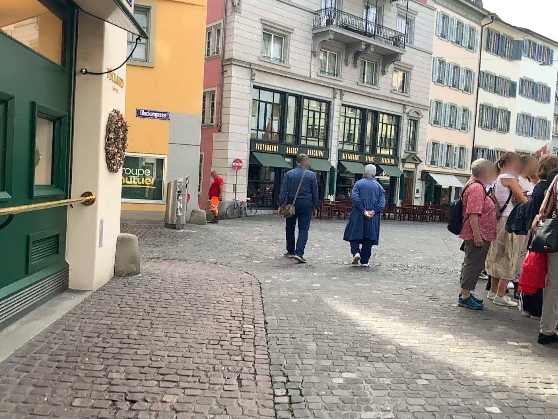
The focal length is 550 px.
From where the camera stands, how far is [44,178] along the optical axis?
4.84m

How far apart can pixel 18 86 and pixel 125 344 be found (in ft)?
7.02

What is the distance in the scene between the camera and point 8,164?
4144 mm

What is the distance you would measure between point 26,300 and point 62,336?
0.57 m

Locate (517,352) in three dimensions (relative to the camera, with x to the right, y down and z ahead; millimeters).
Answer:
(1847, 1104, 4341)

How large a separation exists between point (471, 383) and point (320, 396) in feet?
3.38

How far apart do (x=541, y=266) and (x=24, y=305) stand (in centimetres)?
422

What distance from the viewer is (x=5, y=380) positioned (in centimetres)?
329

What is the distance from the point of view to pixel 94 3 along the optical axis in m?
4.37

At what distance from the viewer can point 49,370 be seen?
352 cm

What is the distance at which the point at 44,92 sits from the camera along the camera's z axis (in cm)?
478

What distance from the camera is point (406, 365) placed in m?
4.00

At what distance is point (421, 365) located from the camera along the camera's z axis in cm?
400

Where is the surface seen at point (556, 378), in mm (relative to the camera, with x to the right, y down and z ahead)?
(1882, 1143, 3809)

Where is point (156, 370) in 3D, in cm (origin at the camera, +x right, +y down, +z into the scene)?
(-82, 108, 369)

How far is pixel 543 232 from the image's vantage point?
14.9ft
